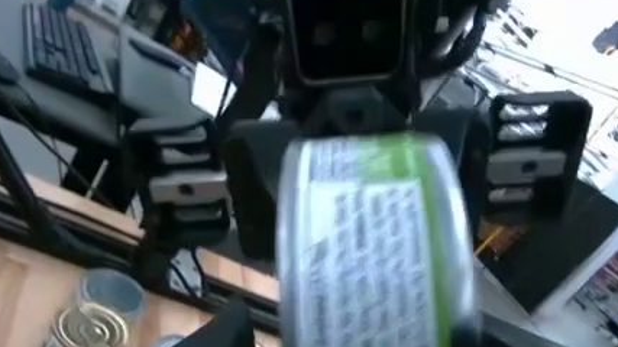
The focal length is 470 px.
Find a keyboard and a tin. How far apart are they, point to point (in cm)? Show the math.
Keyboard: at (65, 65), depth ≈ 91.6 cm
Tin: at (374, 242), depth ≈ 8.3 cm
Difference across the image ≈ 61.3 cm
Depth difference = 91.6 - 8.3 = 83.3 cm
Straight-line distance = sqrt(difference across the image^2 + depth difference^2) = sqrt(61.3^2 + 83.3^2) = 103.4 cm
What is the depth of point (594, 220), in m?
5.74
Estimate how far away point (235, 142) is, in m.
0.17
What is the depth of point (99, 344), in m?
0.50
